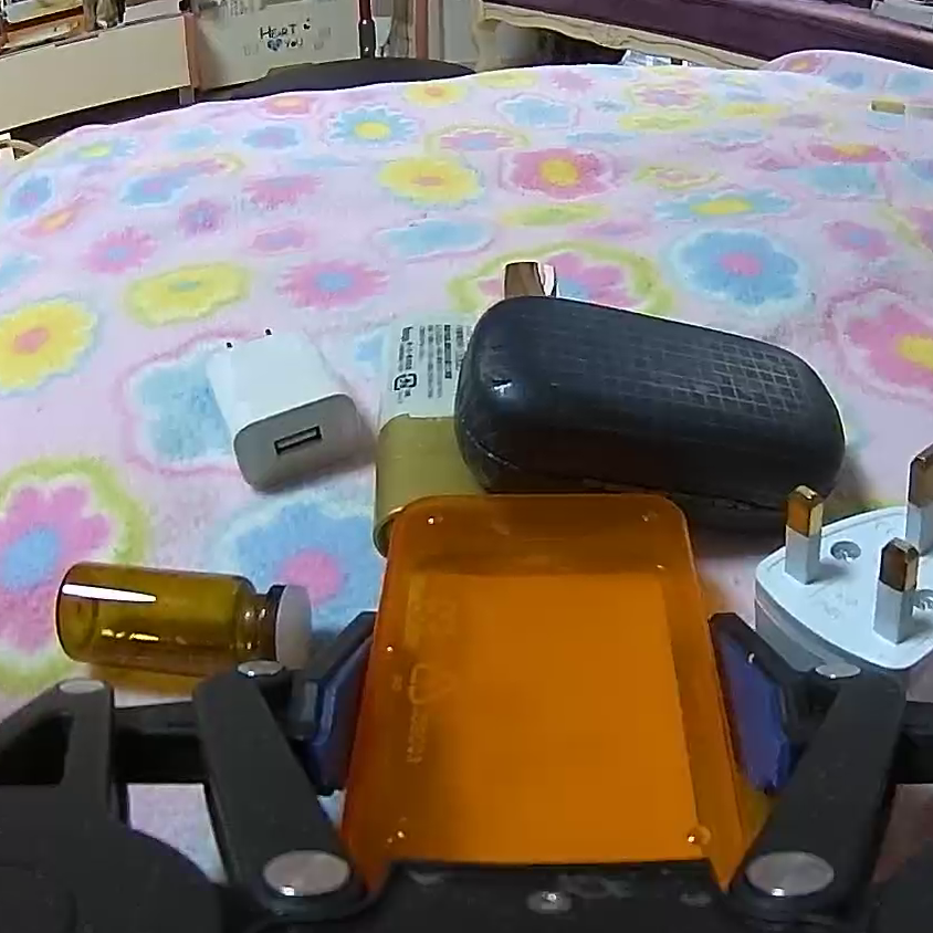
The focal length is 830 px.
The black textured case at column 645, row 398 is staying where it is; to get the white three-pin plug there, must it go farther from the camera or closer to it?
farther

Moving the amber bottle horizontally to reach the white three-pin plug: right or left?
right

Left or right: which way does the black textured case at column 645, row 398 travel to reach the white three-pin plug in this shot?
right

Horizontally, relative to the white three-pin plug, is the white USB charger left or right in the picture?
left

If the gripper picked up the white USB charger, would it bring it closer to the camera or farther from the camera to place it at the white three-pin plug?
closer

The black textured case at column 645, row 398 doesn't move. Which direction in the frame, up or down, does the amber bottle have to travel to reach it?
up

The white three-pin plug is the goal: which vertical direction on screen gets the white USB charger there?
down

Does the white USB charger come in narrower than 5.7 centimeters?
yes

